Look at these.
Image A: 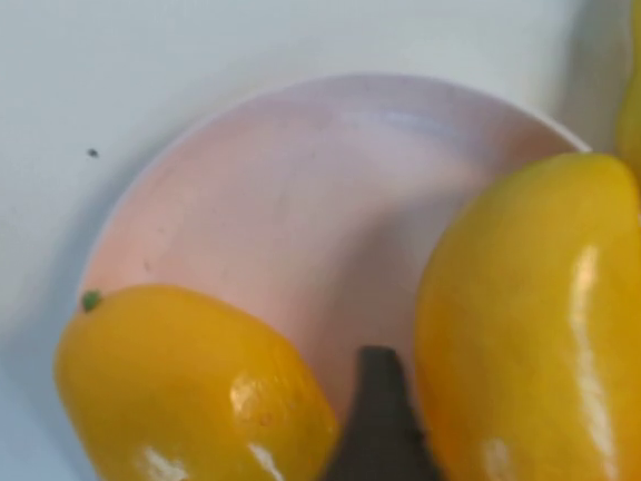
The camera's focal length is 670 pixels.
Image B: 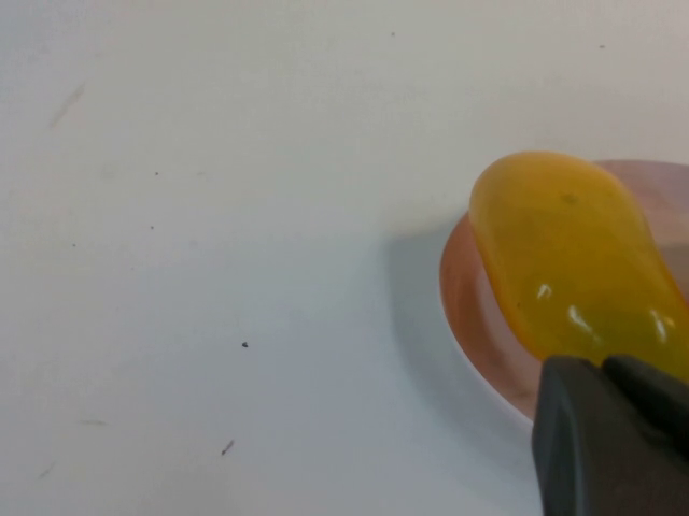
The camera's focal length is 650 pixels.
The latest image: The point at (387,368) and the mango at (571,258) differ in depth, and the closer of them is the mango at (571,258).
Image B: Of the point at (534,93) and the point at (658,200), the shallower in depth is the point at (658,200).
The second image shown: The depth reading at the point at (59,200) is 369 mm.
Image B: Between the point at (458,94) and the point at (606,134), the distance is 98 mm.
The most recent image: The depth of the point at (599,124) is 400 mm.
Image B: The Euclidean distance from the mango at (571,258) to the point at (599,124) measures 212 mm.
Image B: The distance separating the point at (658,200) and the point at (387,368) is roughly 166 mm.
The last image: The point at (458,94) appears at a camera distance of 436 mm.
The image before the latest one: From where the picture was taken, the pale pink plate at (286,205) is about 213 mm away.
